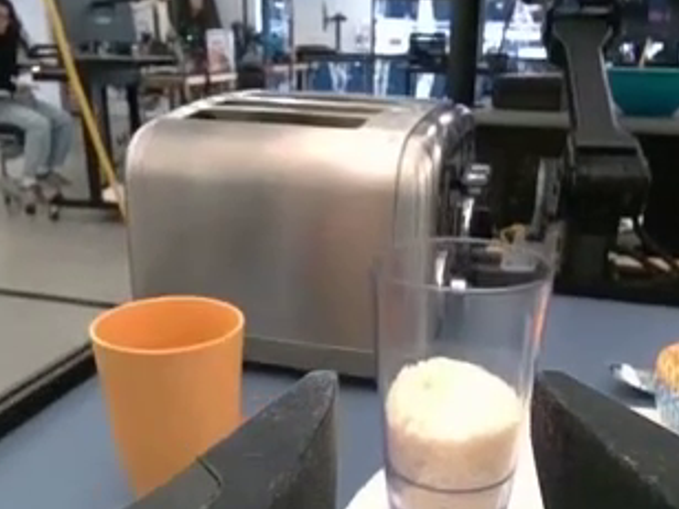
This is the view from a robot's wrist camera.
### camera to the spot at (397, 421) distance pls
around 33.6 cm

### Need the farther of the spot at (638, 474) and the spot at (241, 289) from the camera.
the spot at (241, 289)

### How much depth separates the spot at (589, 203) from the spot at (371, 51)?
around 401.7 cm

### Quick one: depth of the spot at (406, 128)?
around 51.0 cm

